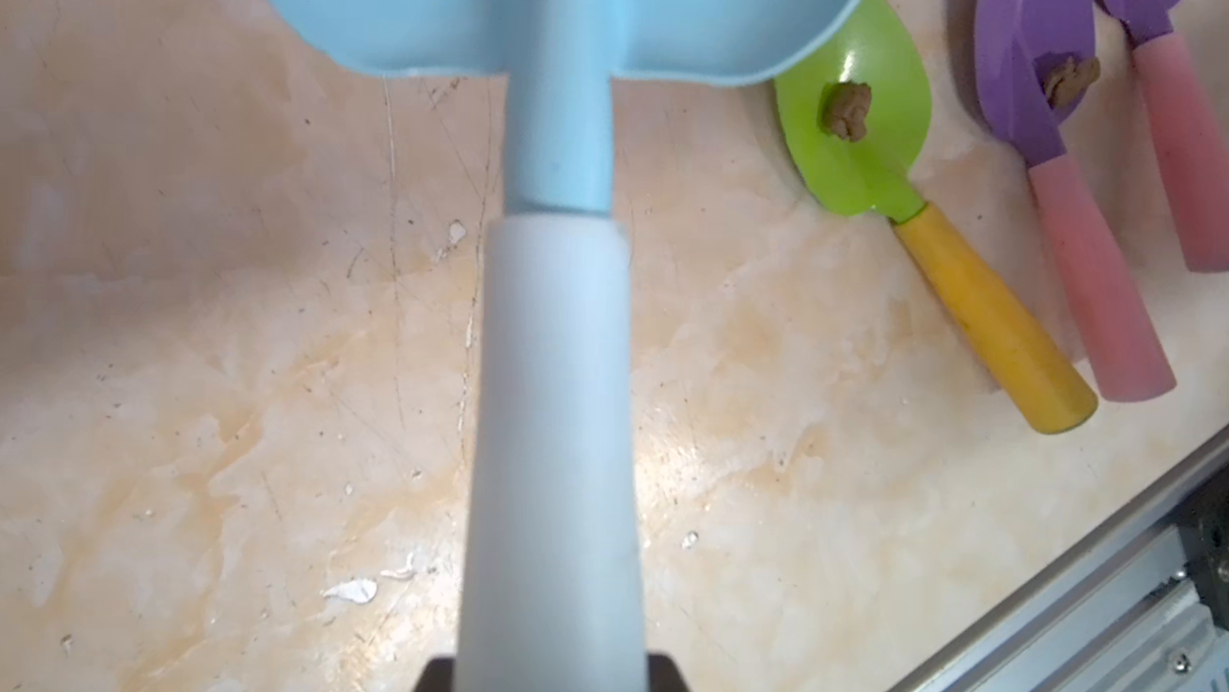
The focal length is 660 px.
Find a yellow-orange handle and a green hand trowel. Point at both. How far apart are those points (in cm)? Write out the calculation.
Yellow-orange handle: pixel (1055, 400), depth ~ 26.5 cm
Green hand trowel: pixel (852, 170), depth ~ 26.9 cm
Difference in the image plane ~ 11.8 cm
Depth difference = 26.9 - 26.5 = 0.4 cm
Straight-line distance = sqrt(difference in the image plane**2 + depth difference**2) = sqrt(11.8**2 + 0.4**2) = 11.8 cm
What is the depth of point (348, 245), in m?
0.220
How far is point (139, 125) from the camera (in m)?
0.201
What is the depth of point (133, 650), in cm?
20.8
